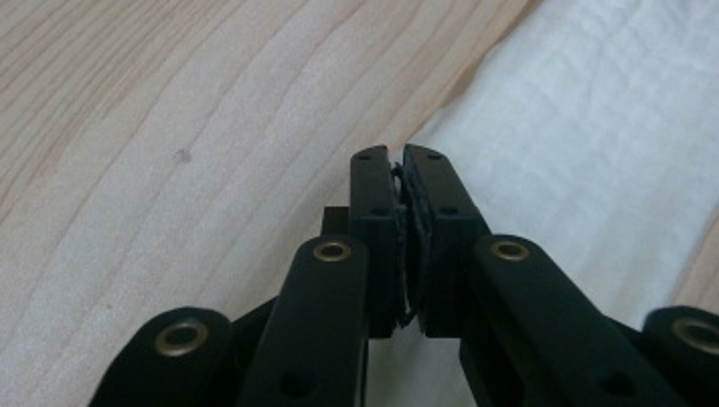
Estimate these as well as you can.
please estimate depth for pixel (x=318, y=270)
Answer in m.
The camera is separated from pixel (x=318, y=270) by 0.071 meters.
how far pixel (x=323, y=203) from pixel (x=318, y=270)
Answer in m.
The 3D distance between pixel (x=323, y=203) and pixel (x=318, y=270) comes to 0.046 meters.
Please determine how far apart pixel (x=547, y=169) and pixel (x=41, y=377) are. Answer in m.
The distance separating pixel (x=547, y=169) and pixel (x=41, y=377) is roughly 0.135 meters.
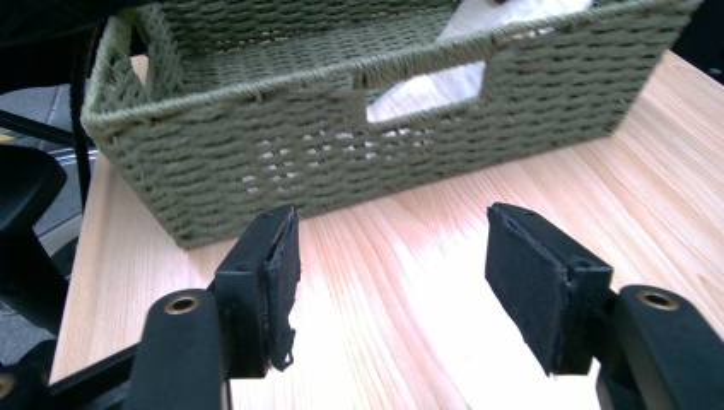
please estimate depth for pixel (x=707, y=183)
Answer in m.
The camera is separated from pixel (x=707, y=183) by 0.296 meters.
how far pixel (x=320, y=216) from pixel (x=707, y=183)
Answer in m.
The 3D distance between pixel (x=320, y=216) and pixel (x=707, y=183) comes to 0.311 meters.
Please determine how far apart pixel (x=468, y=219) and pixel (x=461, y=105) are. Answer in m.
The distance separating pixel (x=468, y=219) and pixel (x=461, y=105) is roughly 0.086 meters.
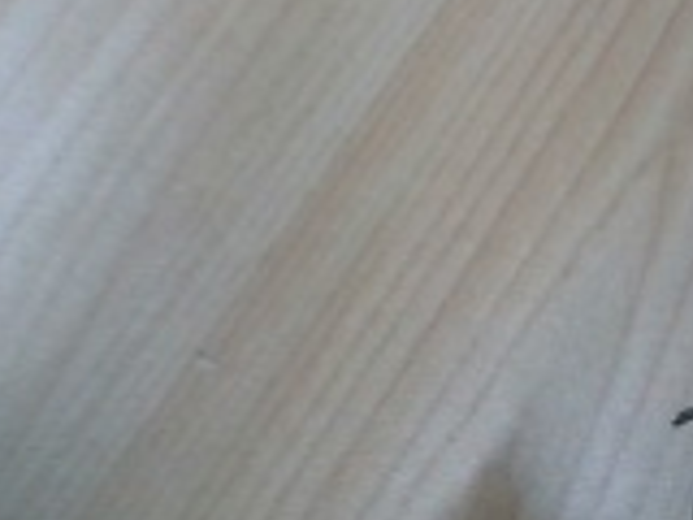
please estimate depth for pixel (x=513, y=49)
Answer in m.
The camera is separated from pixel (x=513, y=49) by 0.147 meters.
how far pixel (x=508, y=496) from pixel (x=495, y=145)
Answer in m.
The 3D distance between pixel (x=508, y=496) and pixel (x=495, y=145) comes to 0.050 meters.
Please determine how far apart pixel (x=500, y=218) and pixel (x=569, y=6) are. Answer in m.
The distance separating pixel (x=500, y=218) and pixel (x=569, y=6) is roughly 0.039 meters.
